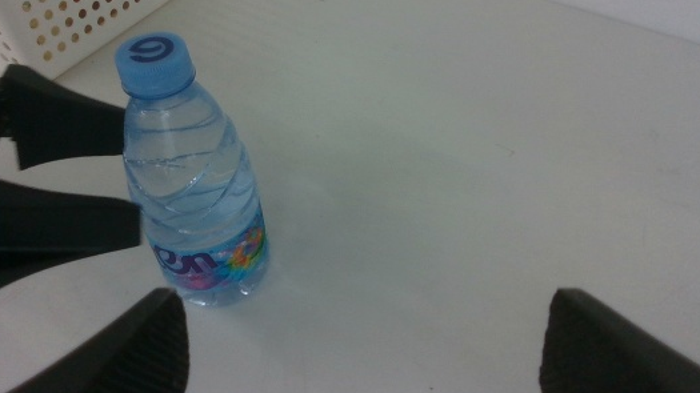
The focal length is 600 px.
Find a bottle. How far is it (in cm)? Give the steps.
Pixel: (191, 181)
Opposite edges: (128, 186), (246, 150)
Size in pixels = √((246 - 128)² + (186 - 150)²) = 123 px
Actual size ≈ 6.0 cm
Depth = focal length × actual size / size in pixels = 600 × 6.0 / 123 = 29.3 cm
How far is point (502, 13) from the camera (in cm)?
57.4
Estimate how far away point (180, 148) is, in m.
0.280
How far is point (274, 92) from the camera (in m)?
0.514
